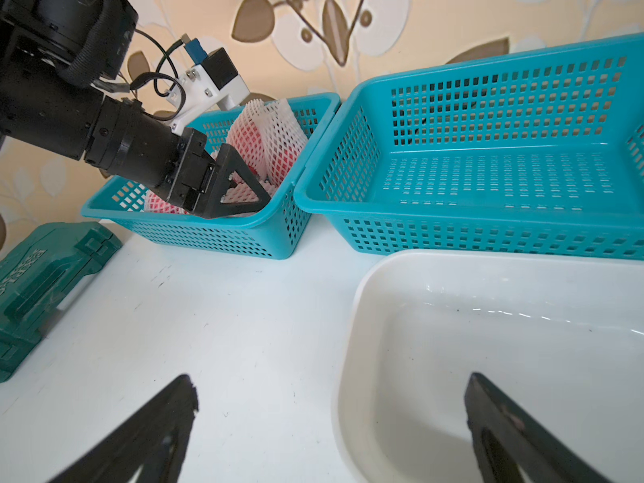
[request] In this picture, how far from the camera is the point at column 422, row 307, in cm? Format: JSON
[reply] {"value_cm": 26.3}
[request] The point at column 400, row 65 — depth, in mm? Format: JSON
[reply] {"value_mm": 377}
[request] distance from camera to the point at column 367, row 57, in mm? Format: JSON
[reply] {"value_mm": 382}
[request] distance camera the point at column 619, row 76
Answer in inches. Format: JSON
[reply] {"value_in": 11.3}
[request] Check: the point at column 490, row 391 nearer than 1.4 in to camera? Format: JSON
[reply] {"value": false}
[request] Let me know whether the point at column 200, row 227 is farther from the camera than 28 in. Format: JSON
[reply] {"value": false}
